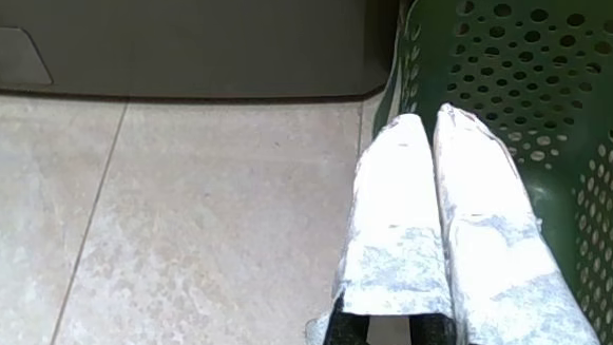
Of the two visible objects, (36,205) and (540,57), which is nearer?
(540,57)

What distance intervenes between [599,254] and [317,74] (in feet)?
1.464

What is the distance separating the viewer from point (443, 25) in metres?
0.737

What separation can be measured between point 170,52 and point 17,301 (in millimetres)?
367

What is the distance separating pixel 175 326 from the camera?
84.9 centimetres

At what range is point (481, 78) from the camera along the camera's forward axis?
0.797 meters

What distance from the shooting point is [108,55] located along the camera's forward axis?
94.3 cm

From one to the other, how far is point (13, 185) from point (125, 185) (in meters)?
0.151

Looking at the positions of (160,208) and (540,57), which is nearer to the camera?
(540,57)

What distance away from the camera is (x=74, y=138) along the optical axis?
100.8 cm

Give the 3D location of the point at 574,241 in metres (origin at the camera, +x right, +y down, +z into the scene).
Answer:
(0.346, 0.088, 0.853)

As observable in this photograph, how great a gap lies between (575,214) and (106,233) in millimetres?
616

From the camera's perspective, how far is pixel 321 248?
35.34 inches

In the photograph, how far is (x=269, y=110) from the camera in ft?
3.359

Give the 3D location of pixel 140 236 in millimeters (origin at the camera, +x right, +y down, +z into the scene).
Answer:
(-214, 83, 917)

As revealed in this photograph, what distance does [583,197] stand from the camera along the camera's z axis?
85.0cm

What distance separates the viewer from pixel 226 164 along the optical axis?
3.198ft

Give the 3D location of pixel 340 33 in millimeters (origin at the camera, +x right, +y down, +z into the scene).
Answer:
(45, -183, 891)

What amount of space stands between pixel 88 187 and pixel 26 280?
145 mm

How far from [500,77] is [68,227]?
23.17 inches
